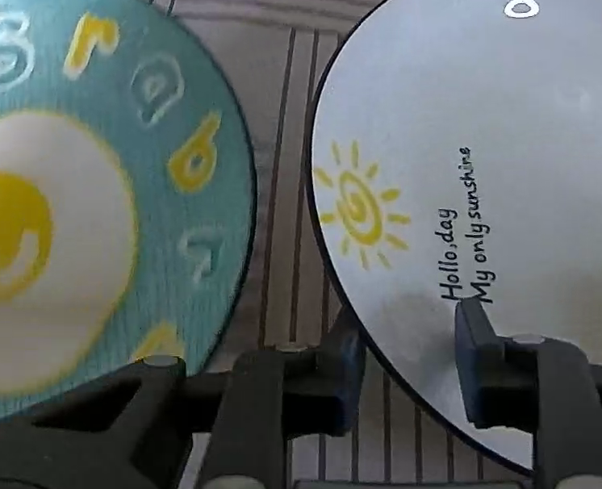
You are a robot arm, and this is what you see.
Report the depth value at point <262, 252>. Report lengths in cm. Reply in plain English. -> Roughly 21.1 cm.
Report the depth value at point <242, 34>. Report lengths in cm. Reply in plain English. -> Roughly 24.9 cm.
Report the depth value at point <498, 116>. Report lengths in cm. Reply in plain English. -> Roughly 20.2 cm.
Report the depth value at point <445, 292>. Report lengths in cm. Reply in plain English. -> Roughly 17.5 cm.
